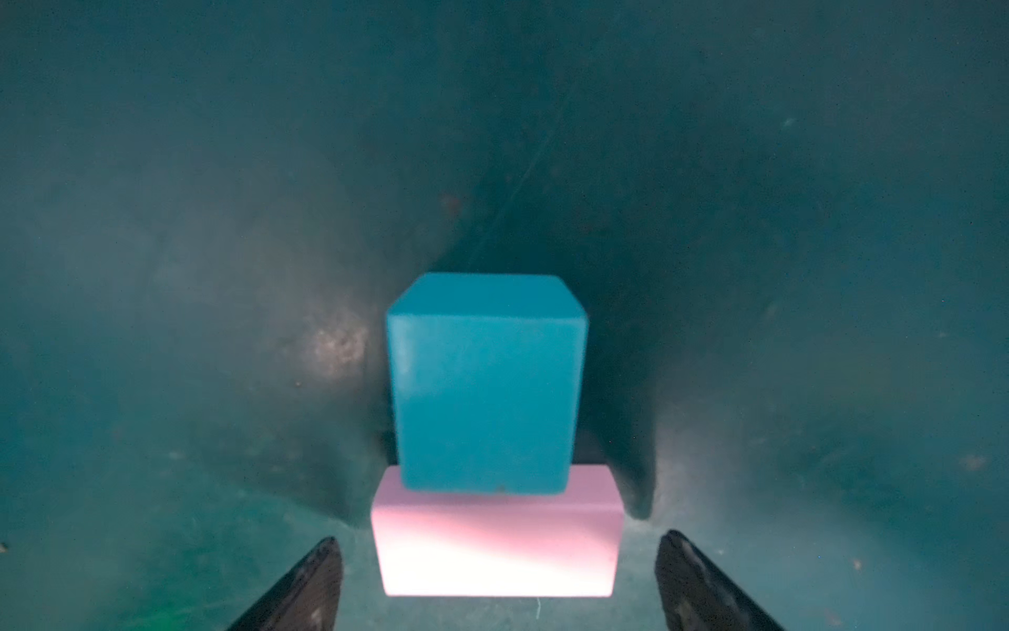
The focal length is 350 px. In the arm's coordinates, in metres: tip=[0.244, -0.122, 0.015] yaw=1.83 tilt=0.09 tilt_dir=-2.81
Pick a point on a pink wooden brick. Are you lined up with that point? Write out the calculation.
Pink wooden brick: at (457, 544)
Where the gripper would land: (493, 553)
Gap right in the image: about -0.009 m
Gap up in the image: about 0.008 m
Image right, in the arm's axes = (cos(yaw), sin(yaw)) = (cos(1.83), sin(1.83)) = (-0.256, 0.967)
Image up, in the arm's axes = (-sin(yaw), cos(yaw)) = (-0.967, -0.256)
Move = gap right * image right + gap up * image up = -0.009 * (-0.256, 0.967) + 0.008 * (-0.967, -0.256) = (-0.005, -0.011) m
Target = tip + move = (0.244, -0.122) + (-0.005, -0.011) = (0.239, -0.133) m
Length of the move = sqrt((-0.005)^2 + (-0.011)^2) = 0.012 m
Lined up (within 0.02 m)? 0.012 < 0.02, so yes
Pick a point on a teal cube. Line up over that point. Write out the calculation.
Teal cube: at (485, 334)
Where the gripper would land: (493, 553)
Gap right in the image: about -0.002 m
Gap up in the image: about 0.065 m
Image right, in the arm's axes = (cos(yaw), sin(yaw)) = (cos(1.83), sin(1.83)) = (-0.256, 0.967)
Image up, in the arm's axes = (-sin(yaw), cos(yaw)) = (-0.967, -0.256)
Move = gap right * image right + gap up * image up = -0.002 * (-0.256, 0.967) + 0.065 * (-0.967, -0.256) = (-0.062, -0.019) m
Target = tip + move = (0.244, -0.122) + (-0.062, -0.019) = (0.182, -0.141) m
Length of the move = sqrt((-0.062)^2 + (-0.019)^2) = 0.065 m
Lined up before moving (within 0.02 m)? 0.065 >= 0.02, so no
